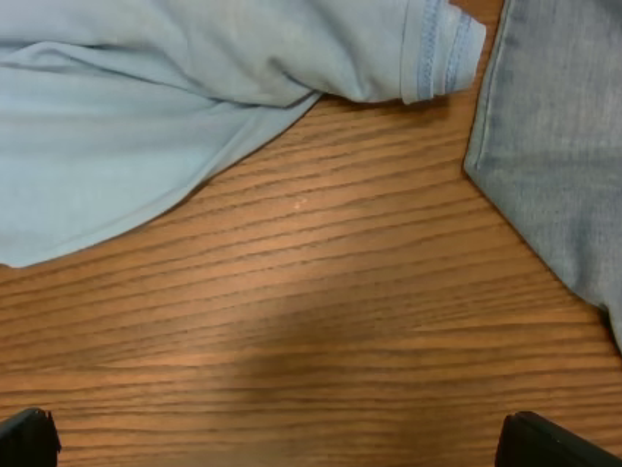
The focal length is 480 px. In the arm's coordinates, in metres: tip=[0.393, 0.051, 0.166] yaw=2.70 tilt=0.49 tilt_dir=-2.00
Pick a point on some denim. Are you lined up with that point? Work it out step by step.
Denim: at (589, 167)
Spot straight below the gripper: (279, 341)
Gap right in the picture ≈ 0.167 m
Gap up in the picture ≈ 0.096 m
Picture right, in the arm's axes = (cos(yaw), sin(yaw)) = (cos(2.70), sin(2.70)) = (-0.904, 0.427)
Picture up, in the arm's axes = (-sin(yaw), cos(yaw)) = (-0.427, -0.904)
Move = gap right × picture right + gap up × picture up = 0.167 × (-0.904, 0.427) + 0.096 × (-0.427, -0.904) = (-0.192, -0.015) m
New position = tip + move = (0.393, 0.051) + (-0.192, -0.015) = (0.201, 0.036) m
Distance to move = √((-0.192)² + (-0.015)²) = 0.193 m
Lined up (within 0.02 m)? 0.193 ≥ 0.02, so no
